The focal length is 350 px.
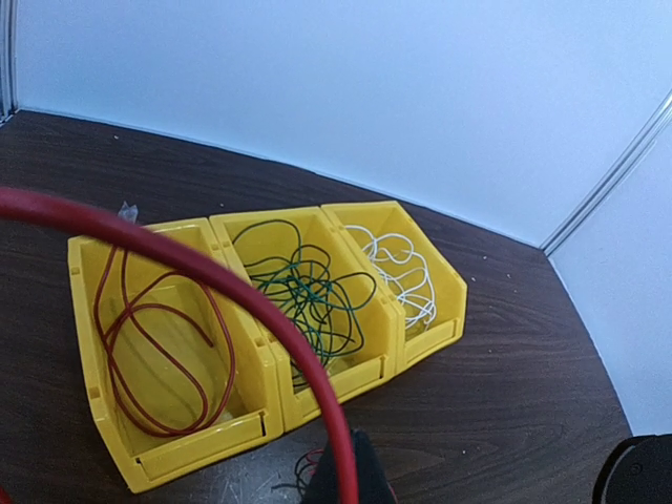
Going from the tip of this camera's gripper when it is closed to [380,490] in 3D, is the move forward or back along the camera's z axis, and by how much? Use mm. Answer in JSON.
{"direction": "back", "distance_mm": 31}

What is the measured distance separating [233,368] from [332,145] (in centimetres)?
41.4

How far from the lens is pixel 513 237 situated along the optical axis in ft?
2.512

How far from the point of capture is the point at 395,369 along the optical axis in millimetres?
313

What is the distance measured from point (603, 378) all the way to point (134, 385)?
73.0 centimetres

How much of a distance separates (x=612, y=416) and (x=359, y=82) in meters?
0.705

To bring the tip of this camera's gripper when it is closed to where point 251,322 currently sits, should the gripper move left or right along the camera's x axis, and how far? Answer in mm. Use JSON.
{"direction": "left", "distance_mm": 65}

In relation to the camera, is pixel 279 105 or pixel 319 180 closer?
pixel 279 105

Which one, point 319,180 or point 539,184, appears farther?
point 539,184

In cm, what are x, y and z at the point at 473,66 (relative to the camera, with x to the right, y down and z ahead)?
(20.1, -30.6, 47.0)

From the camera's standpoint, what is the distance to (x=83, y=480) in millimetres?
169

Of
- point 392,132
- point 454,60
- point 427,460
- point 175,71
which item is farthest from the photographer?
point 392,132

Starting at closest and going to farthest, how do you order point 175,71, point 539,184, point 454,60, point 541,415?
point 541,415 → point 175,71 → point 454,60 → point 539,184

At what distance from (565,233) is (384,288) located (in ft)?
2.217

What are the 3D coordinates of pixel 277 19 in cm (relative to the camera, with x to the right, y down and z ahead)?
(-9.0, -32.8, 39.4)

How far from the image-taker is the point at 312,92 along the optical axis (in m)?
0.482

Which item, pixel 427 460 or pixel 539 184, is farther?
pixel 539 184

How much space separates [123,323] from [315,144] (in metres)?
0.403

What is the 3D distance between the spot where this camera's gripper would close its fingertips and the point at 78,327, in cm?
18.6

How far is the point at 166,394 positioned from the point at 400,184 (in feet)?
1.691

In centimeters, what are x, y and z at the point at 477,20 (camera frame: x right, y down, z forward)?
(19.6, -35.7, 41.3)

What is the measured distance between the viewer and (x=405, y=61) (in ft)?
1.507

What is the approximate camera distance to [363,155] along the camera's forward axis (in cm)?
57.4

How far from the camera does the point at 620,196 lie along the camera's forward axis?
63.3cm

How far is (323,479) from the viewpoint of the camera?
0.219 ft

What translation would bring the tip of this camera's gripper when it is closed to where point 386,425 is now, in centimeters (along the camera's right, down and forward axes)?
(3.9, 10.1, 21.5)

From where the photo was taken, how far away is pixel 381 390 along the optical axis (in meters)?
0.333
